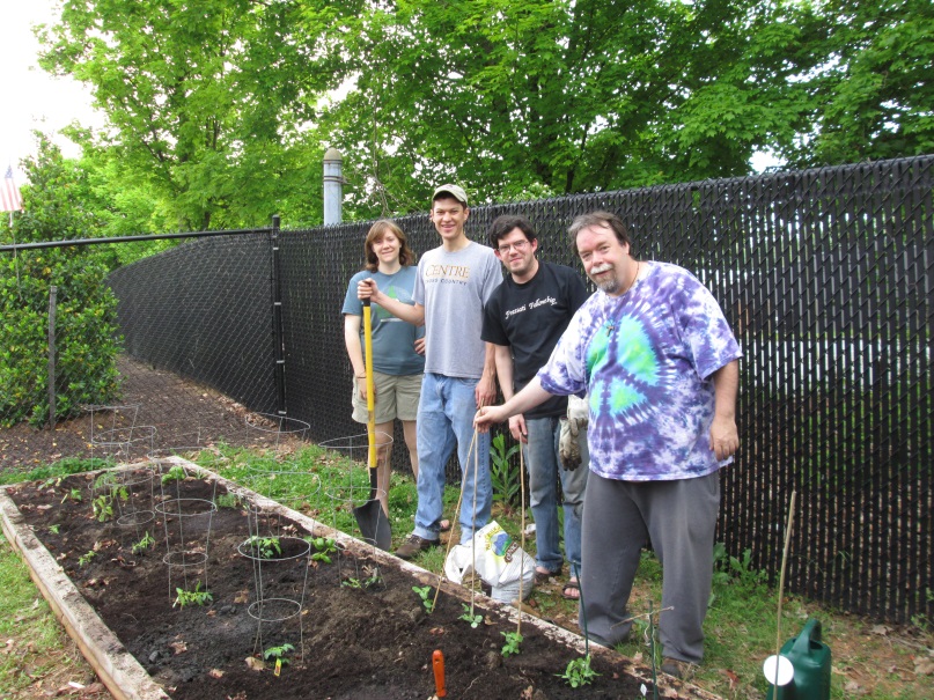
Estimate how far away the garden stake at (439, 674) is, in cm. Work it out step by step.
Opposite edges: (437, 649), (440, 698)
Actual span ≈ 16.0 cm
Span in the image = √((440 - 437)² + (698 - 649)²) = 49 px
Focal length ≈ 730 px
Depth = focal length · actual span / span in the image = 730 · 16.0 / 49 = 238.4 cm
